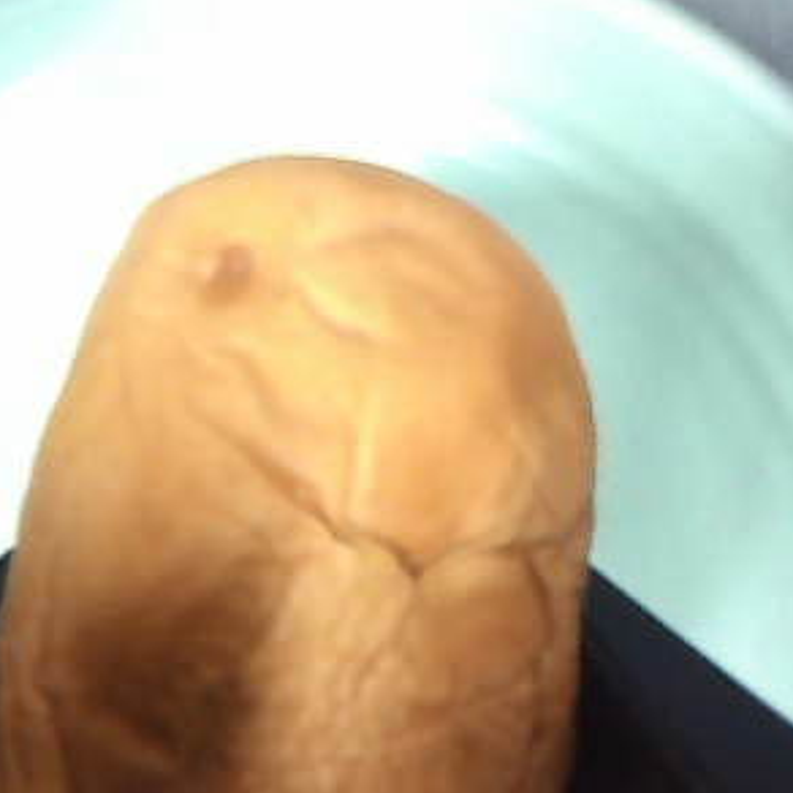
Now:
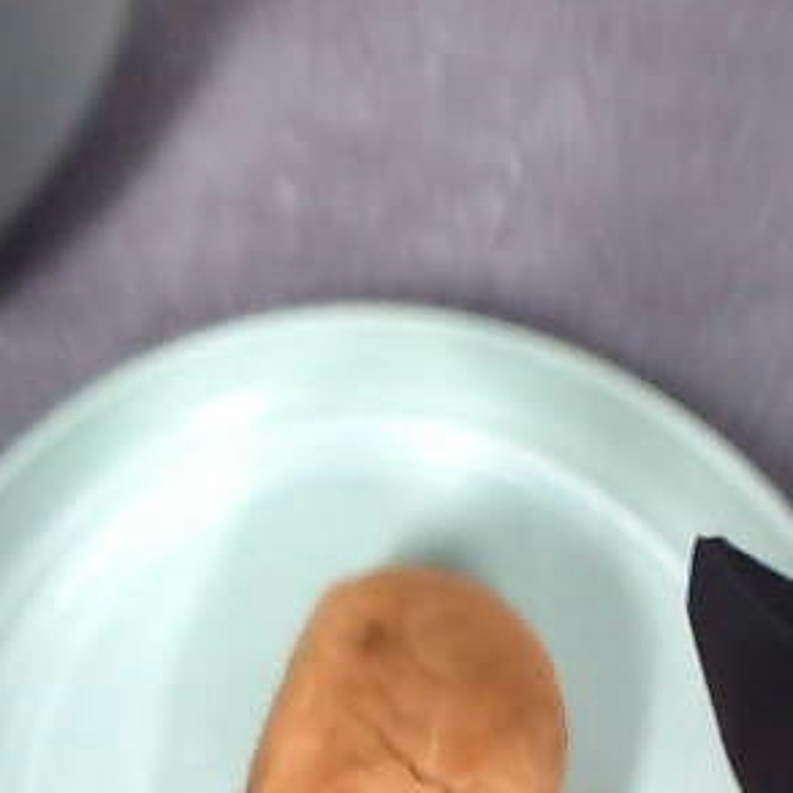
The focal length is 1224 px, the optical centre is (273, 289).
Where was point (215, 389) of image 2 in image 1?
[53, 51]
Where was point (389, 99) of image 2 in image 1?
out of view
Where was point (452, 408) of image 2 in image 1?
[368, 55]
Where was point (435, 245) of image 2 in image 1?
out of view
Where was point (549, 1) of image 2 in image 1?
out of view
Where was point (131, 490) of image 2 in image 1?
out of view
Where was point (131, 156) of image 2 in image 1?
out of view
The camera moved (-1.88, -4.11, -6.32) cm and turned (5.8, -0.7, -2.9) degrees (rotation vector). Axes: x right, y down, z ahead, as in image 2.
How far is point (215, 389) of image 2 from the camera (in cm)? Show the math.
Same point in image 1: (53, 51)
Lens distortion: small
Without the rotation = (53, 51) rotated by (-5.8, 0.7, 2.9) degrees = (81, 168)
Disparity in y = 168 − 389 = -221 px
Pixels from centre = 168 − 289 = -121 px
Depth = (focal length × move down − pixels from centre × move ahead) ÷ disparity = (1224 × (-4.11) − (-121) × (-6.32)) ÷ (-221) = (-5030.64 − 764.72) ÷ (-221) = -5795.36 ÷ (-221) = 26.2 cm
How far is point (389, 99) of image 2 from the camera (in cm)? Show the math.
Same point in image 1: out of view, so can't triangulate
Estimated depth ≈ 30.4 cm
